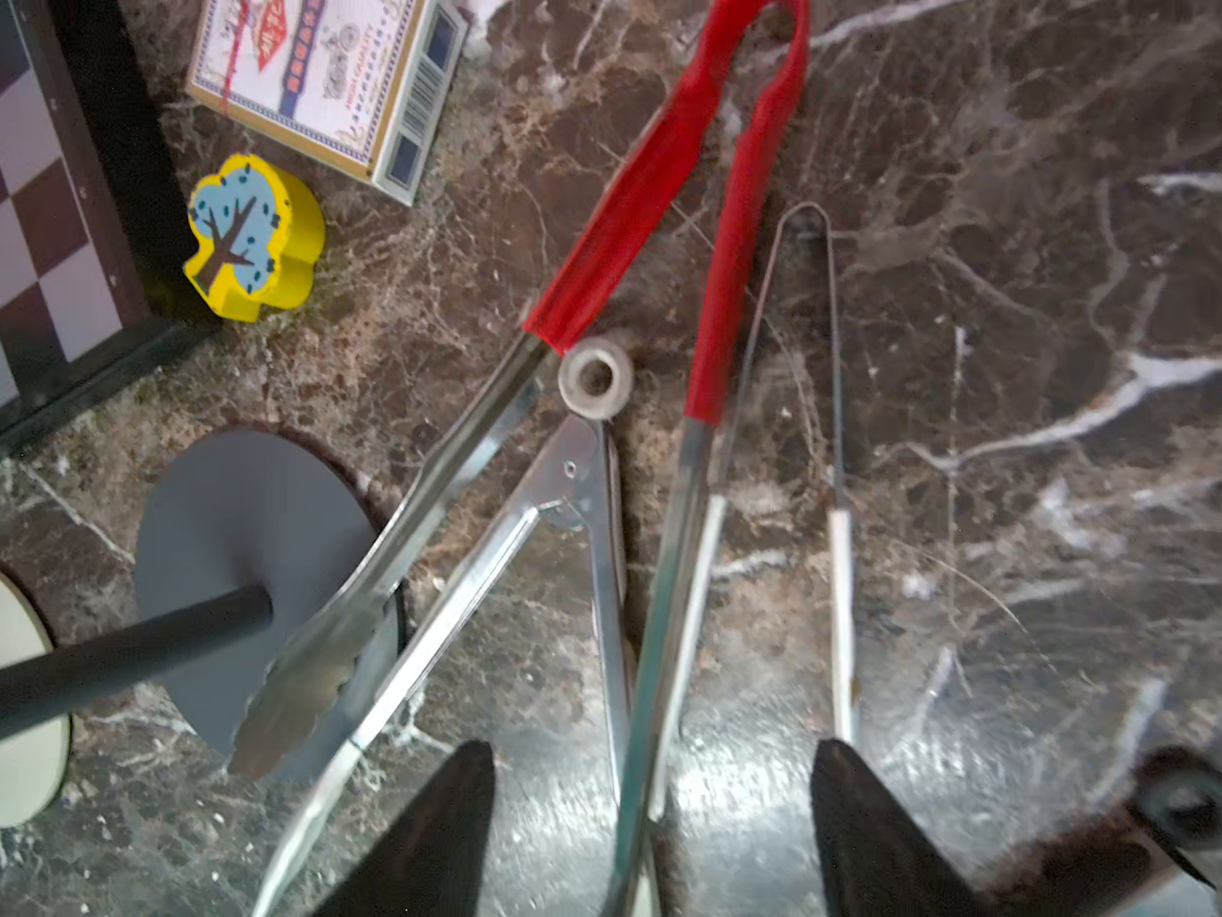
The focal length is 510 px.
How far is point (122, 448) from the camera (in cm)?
23.6
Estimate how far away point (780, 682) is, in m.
0.170
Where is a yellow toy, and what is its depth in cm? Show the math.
Pixel: (254, 212)
Edge pixels: (193, 233), (323, 245)
Span in the image = √((323 - 193)² + (245 - 233)²) = 131 px
Real span ≈ 4.8 cm
Distance from the camera = focal length · real span / span in the image = 510 · 4.8 / 131 = 18.7 cm
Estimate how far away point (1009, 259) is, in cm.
14.5
